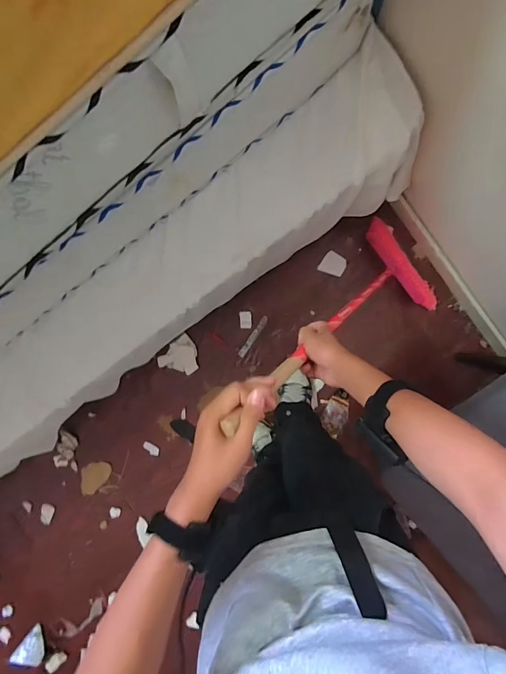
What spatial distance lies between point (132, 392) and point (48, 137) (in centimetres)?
101.7

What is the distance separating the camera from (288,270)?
1240 millimetres

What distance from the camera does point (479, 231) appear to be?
1004 millimetres

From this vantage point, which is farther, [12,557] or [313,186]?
[12,557]

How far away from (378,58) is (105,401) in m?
1.27

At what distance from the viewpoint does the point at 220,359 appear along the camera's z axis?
1.27 metres

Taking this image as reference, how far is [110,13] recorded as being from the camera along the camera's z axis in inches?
13.98

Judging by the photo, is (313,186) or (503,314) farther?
(503,314)

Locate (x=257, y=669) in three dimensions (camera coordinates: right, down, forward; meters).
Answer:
(0.004, 0.303, 0.336)

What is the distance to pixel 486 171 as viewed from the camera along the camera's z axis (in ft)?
2.87

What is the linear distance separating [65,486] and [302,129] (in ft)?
4.59

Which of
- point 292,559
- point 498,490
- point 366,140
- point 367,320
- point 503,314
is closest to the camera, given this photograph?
point 498,490

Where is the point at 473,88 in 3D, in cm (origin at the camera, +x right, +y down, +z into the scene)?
(45.0, -50.8, 75.4)

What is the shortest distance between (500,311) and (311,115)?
800mm

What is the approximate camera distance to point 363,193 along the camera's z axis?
2.929 feet

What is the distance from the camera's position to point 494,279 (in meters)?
1.05

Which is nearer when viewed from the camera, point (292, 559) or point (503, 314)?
point (292, 559)

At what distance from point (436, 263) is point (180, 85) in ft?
3.30

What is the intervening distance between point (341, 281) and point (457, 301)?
384 mm

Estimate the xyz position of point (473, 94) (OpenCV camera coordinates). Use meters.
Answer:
(0.455, -0.502, 0.763)

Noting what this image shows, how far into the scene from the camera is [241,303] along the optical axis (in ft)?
4.10

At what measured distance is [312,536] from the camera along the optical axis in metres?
0.49

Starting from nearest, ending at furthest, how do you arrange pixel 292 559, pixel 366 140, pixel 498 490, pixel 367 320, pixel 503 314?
1. pixel 498 490
2. pixel 292 559
3. pixel 366 140
4. pixel 503 314
5. pixel 367 320
